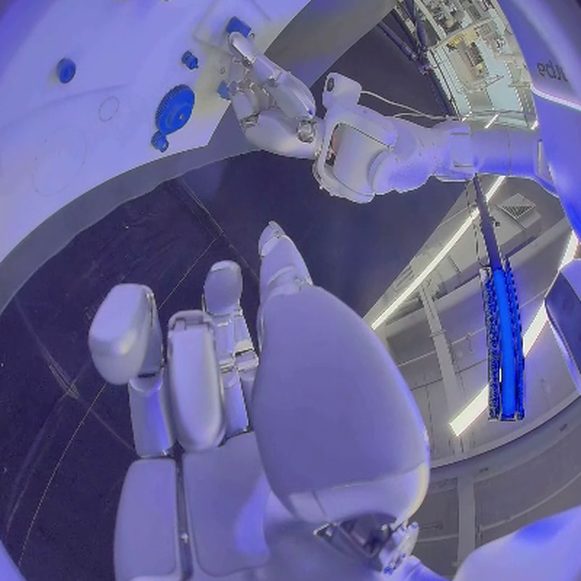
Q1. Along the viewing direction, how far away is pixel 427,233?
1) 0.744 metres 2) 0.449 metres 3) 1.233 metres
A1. 3

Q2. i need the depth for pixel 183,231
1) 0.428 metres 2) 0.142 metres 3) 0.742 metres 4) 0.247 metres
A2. 3

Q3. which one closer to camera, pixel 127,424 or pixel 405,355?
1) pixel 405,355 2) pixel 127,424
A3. 2

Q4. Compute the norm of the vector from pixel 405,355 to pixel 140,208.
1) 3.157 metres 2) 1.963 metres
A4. 1

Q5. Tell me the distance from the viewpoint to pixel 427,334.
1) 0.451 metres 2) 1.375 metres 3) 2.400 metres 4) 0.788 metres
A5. 3

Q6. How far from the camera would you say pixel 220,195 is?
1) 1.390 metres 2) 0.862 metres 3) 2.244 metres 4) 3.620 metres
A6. 2

